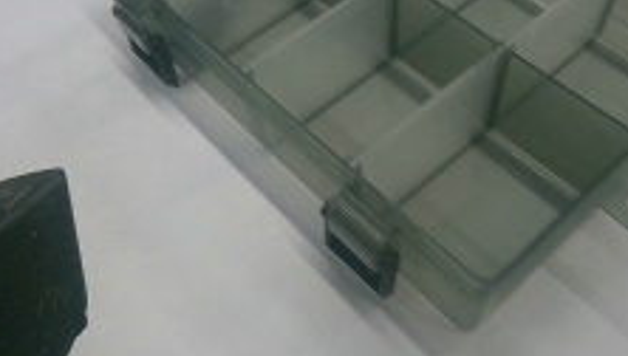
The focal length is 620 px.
Depth comparison of the spot at pixel 21,230 and the spot at pixel 400,348: the farther is the spot at pixel 400,348.
The direct distance between the box at 451,43 and the spot at pixel 15,320 works out to 167 mm.
The camera sees the spot at pixel 592,122 at a depth of 174 mm.
The distance separating the spot at pixel 21,230 and the spot at pixel 397,94 is roughly 173 mm.
The estimated distance from the spot at pixel 355,323 to the spot at pixel 374,111 is 81 mm.
